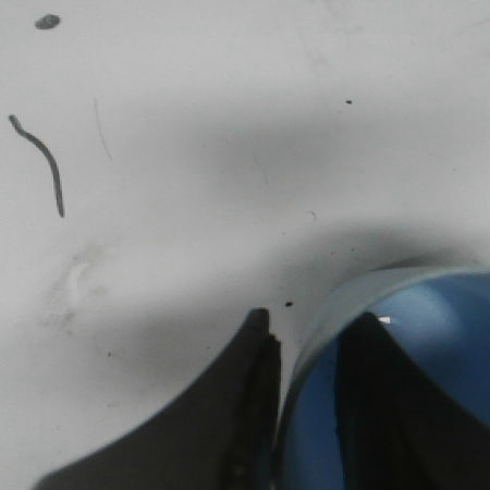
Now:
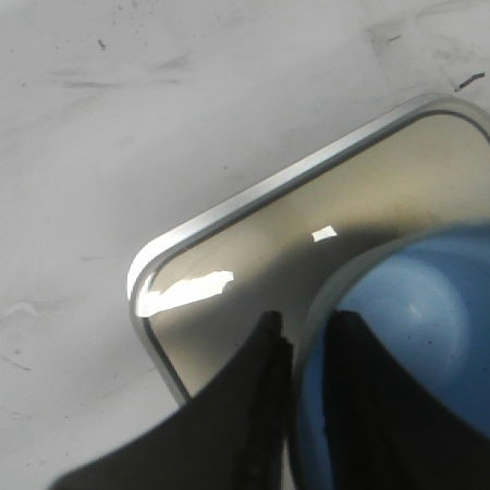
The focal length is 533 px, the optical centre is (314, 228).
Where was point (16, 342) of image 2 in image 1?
out of view
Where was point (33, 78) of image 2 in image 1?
out of view
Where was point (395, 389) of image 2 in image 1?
on the gripper
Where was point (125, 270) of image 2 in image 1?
out of view
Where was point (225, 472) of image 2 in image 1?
on the gripper
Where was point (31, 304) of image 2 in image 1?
out of view
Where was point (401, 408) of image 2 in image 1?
on the gripper
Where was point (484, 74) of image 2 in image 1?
out of view
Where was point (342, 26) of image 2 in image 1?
out of view
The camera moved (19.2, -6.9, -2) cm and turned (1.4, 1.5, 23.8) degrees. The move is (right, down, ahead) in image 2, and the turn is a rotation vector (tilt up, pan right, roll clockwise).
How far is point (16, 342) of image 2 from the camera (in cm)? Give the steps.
Match in image 1: out of view, so can't triangulate
Estimated depth ≈ 20.7 cm
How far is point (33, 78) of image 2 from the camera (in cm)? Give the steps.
Match in image 1: out of view, so can't triangulate
Estimated depth ≈ 21.1 cm
